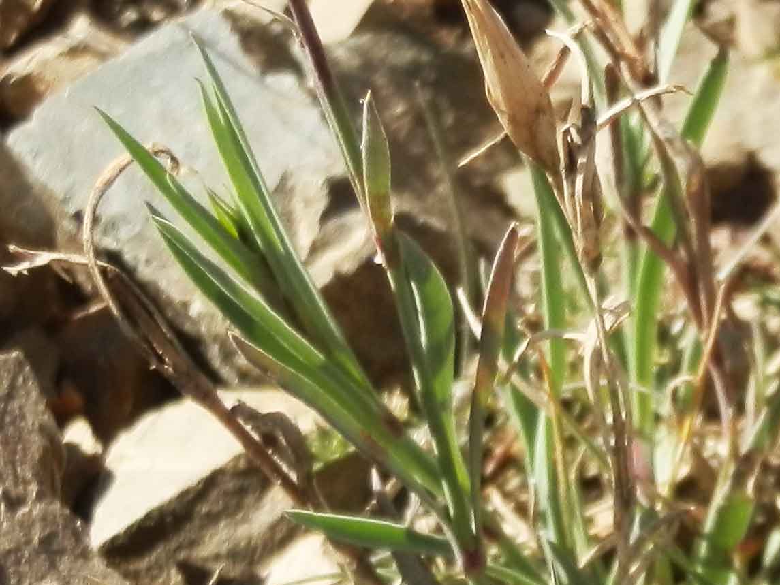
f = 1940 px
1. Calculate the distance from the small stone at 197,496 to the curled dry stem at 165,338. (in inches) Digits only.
3.0
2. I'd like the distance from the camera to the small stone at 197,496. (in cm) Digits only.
31.3
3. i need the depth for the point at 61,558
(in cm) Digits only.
29.2
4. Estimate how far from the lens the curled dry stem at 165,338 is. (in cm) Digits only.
24.2
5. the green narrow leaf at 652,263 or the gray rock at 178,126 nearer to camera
green narrow leaf
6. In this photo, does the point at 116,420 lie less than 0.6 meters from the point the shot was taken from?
yes
